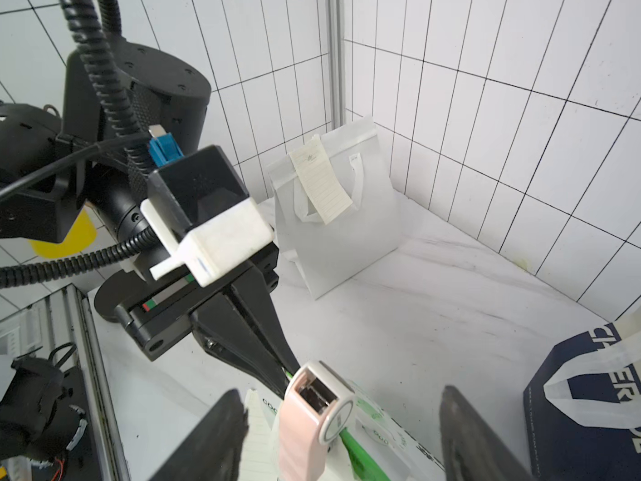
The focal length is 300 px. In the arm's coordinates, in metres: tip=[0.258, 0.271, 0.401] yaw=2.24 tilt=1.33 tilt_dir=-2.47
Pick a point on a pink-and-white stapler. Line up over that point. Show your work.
Pink-and-white stapler: at (311, 413)
Spot straight below the gripper: below the picture
Gap right in the picture ≈ -0.014 m
Gap up in the picture ≈ 0.018 m
Picture right, in the arm's axes = (cos(yaw), sin(yaw)) = (cos(2.24), sin(2.24)) = (-0.620, 0.784)
Picture up, in the arm's axes = (-sin(yaw), cos(yaw)) = (-0.784, -0.620)
Move = gap right × picture right + gap up × picture up = -0.014 × (-0.620, 0.784) + 0.018 × (-0.784, -0.620) = (-0.005, -0.022) m
Target = tip + move = (0.258, 0.271) + (-0.005, -0.022) = (0.253, 0.249) m
Distance to move = √((-0.005)² + (-0.022)²) = 0.023 m
Lined up before the move (within 0.02 m)? 0.023 ≥ 0.02, so no
